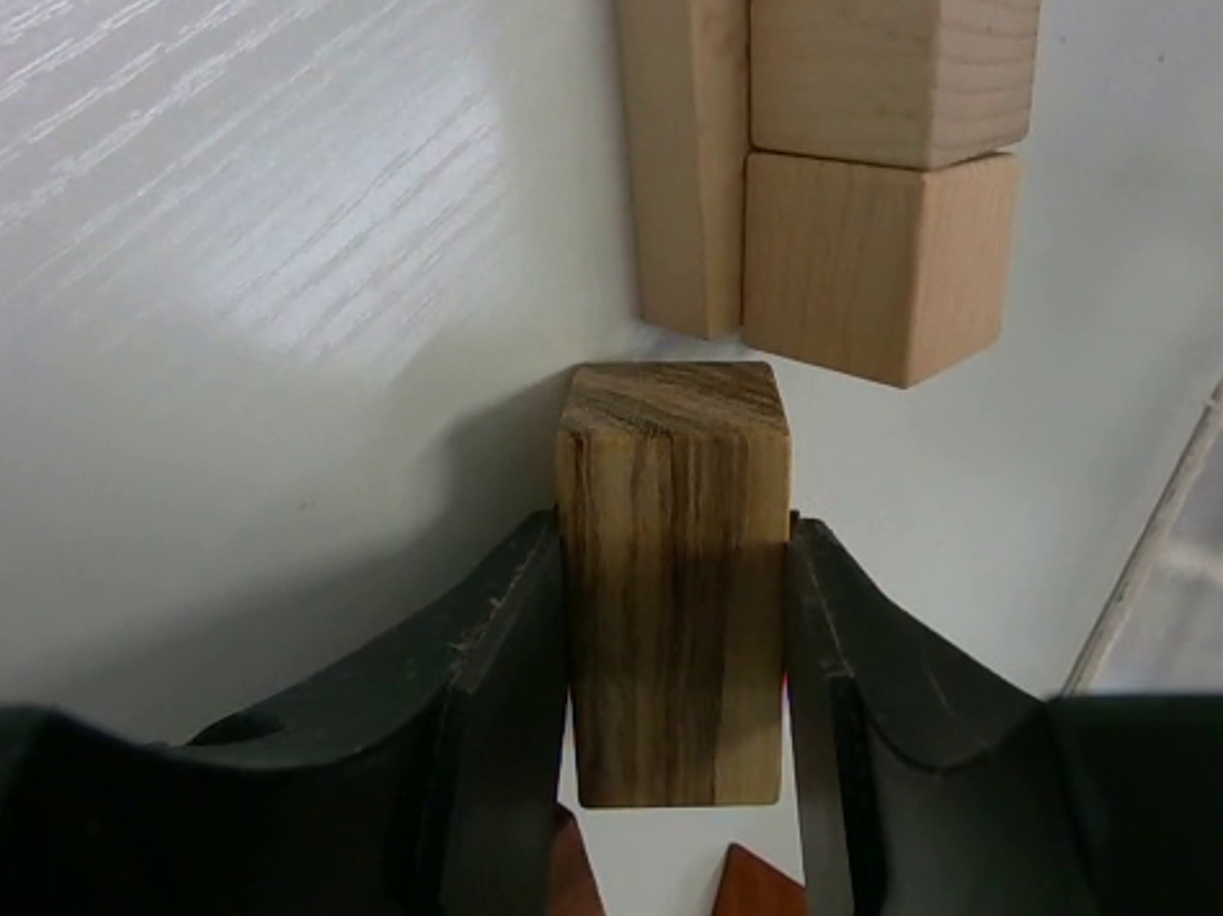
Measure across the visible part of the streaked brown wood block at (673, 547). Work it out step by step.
Actual span ≈ 6.3 cm
Edges: (673, 365), (673, 806)
Span in pixels = 806 − 365 = 441 px
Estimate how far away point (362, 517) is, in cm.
12.7
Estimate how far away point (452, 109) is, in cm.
12.2
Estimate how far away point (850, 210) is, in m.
0.140
